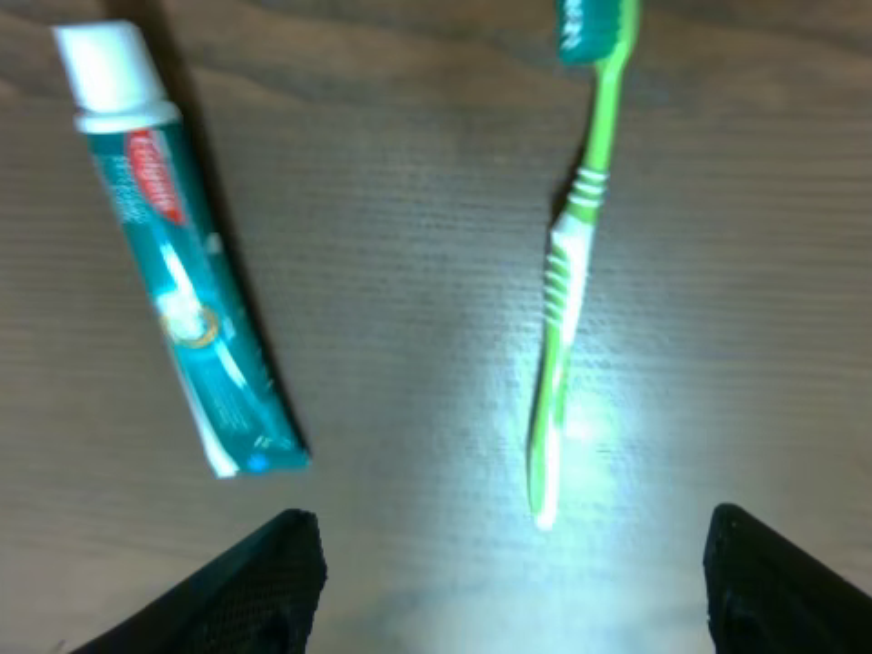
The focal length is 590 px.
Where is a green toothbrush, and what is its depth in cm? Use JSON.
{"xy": [596, 46], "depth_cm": 14.5}
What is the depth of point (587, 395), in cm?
19.4
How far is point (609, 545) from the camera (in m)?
0.23
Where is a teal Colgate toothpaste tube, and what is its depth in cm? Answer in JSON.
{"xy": [128, 120], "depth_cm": 14.0}
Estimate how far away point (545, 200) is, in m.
0.17
